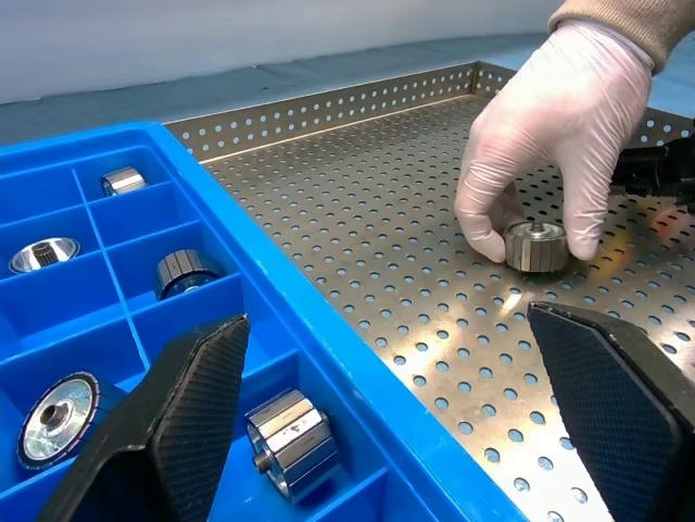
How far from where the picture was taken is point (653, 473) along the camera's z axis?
64 mm

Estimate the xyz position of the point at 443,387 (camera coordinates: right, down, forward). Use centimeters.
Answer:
(4.4, 5.7, 20.1)

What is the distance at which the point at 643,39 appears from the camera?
0.207 m

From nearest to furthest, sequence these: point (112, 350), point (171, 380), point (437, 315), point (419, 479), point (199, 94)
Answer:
point (171, 380), point (419, 479), point (112, 350), point (437, 315), point (199, 94)

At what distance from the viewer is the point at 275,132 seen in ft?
1.358

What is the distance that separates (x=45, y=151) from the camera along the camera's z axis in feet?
0.887

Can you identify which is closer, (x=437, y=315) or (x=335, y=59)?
(x=437, y=315)

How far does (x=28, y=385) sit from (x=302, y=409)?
112mm

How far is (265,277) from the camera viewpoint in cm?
17.4

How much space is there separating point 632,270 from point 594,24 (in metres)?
0.150

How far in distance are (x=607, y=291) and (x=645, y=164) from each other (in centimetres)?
8.4

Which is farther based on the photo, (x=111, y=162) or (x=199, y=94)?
(x=199, y=94)

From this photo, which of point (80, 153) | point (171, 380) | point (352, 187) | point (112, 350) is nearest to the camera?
point (171, 380)

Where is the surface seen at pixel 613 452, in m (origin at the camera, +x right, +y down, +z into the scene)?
(0.046, 0.033, 0.074)

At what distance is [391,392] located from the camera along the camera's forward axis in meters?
0.131

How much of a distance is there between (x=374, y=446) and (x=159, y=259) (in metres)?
0.160

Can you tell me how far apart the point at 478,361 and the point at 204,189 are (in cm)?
16.8

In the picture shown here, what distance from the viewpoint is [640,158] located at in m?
0.267

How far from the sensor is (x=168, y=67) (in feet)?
1.782

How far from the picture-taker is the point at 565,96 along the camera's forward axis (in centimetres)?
21.8

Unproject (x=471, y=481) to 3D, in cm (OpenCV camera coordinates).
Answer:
(3.1, 5.6, 11.1)

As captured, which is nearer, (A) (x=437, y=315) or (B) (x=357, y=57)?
(A) (x=437, y=315)

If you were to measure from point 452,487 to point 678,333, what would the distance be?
19.8cm
